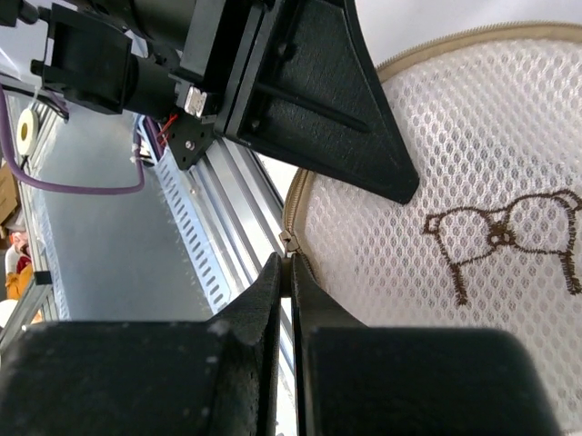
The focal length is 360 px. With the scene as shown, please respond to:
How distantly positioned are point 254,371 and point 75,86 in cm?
37.0

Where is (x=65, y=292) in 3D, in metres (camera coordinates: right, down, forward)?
(-0.401, 0.132, 0.623)

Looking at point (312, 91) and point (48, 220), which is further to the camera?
point (48, 220)

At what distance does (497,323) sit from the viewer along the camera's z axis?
138 millimetres

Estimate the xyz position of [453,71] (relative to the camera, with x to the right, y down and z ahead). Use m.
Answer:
(0.068, -0.062, 0.149)

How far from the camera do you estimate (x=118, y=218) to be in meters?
0.52

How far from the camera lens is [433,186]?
149 millimetres

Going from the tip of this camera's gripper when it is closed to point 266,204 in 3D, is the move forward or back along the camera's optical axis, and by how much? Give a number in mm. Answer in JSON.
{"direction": "forward", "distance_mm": 194}

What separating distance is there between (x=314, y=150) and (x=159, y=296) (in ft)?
1.20

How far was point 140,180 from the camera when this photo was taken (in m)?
0.44

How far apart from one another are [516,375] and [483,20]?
27.1 centimetres

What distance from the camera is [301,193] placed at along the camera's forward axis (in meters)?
0.17

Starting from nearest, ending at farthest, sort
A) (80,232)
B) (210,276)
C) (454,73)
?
(454,73)
(210,276)
(80,232)

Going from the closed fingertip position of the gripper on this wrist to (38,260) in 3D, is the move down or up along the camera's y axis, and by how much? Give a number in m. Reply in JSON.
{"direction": "down", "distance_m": 0.069}

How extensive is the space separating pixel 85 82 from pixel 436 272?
348 mm

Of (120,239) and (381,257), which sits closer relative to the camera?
(381,257)

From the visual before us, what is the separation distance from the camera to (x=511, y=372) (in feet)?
0.10

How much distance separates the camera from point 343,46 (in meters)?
0.13

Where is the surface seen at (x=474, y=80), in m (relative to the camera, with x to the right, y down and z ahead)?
(0.075, -0.057, 0.146)

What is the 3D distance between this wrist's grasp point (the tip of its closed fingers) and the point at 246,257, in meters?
0.21

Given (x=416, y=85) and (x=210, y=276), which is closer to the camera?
(x=416, y=85)

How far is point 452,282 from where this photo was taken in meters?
0.14

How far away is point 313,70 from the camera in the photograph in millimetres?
138

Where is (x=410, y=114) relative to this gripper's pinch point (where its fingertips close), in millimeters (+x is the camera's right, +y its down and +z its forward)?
(54, -63, 5)

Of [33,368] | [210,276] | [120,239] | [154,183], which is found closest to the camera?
[33,368]

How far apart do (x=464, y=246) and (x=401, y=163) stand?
0.138 feet

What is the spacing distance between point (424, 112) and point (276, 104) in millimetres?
63
